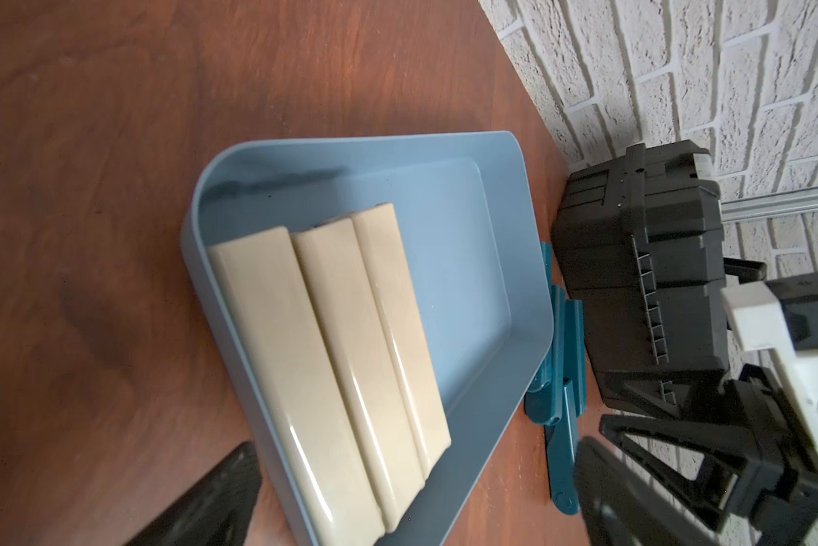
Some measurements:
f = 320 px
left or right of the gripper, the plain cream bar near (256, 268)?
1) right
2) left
2) left

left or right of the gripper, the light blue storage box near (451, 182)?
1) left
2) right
2) right

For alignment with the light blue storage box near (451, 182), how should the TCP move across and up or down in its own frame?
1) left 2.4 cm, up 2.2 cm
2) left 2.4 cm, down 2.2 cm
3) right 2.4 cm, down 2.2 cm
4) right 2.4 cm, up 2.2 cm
4) right 2.4 cm, up 2.2 cm

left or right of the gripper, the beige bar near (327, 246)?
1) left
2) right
1) left

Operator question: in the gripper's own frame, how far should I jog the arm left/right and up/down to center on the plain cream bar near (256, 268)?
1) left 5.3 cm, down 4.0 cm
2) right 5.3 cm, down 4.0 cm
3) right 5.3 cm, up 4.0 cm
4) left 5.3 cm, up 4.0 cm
4) left 5.3 cm, up 4.0 cm

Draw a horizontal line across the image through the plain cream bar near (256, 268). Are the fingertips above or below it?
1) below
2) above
1) below

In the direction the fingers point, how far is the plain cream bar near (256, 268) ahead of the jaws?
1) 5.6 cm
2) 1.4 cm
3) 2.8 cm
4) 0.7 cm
3) 2.8 cm

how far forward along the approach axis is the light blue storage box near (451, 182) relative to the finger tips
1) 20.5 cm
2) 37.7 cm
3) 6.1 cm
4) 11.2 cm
1) 20.5 cm

